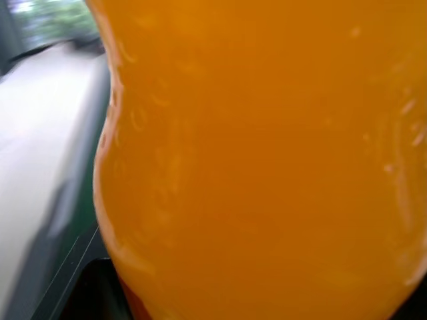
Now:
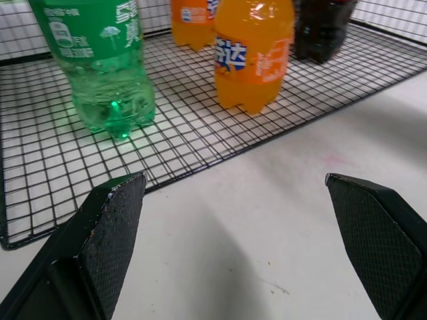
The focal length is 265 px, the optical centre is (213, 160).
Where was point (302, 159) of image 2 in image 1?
out of view
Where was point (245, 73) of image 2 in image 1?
out of view
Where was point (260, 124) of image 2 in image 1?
out of view
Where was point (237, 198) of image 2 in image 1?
out of view
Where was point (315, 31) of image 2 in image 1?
out of view
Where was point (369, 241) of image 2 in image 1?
on the gripper
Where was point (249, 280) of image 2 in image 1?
out of view
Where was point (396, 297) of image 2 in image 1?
on the gripper
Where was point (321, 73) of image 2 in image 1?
out of view
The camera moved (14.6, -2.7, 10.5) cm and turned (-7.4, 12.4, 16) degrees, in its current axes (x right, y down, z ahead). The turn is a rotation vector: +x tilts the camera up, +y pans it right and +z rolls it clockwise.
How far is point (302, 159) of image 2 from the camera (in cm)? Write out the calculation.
Same point in image 1: out of view, so can't triangulate
Depth: about 19.7 cm
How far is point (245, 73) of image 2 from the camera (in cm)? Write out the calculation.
Same point in image 1: out of view, so can't triangulate
Depth: about 21.3 cm
